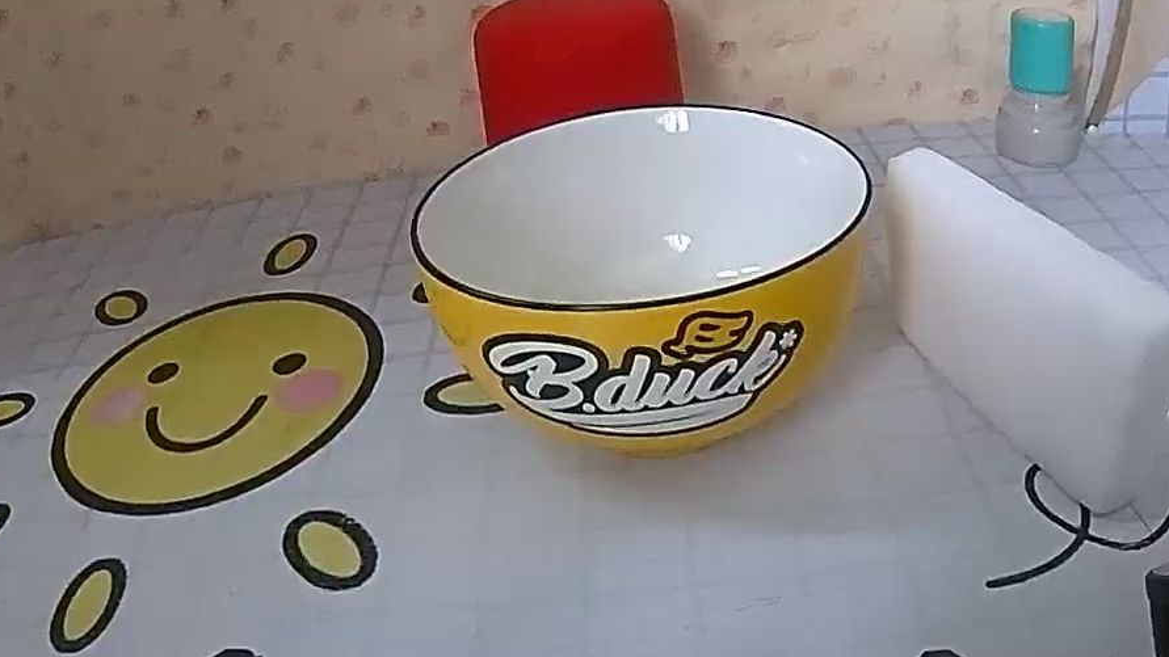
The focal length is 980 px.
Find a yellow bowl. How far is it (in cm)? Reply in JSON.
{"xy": [605, 245], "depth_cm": 28.1}
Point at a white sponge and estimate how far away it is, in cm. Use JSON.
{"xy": [1056, 341], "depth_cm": 21.2}
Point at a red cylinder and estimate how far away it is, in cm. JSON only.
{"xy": [568, 50], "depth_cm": 33.1}
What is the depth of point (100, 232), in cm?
43.3
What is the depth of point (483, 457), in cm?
26.9
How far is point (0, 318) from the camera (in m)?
0.378
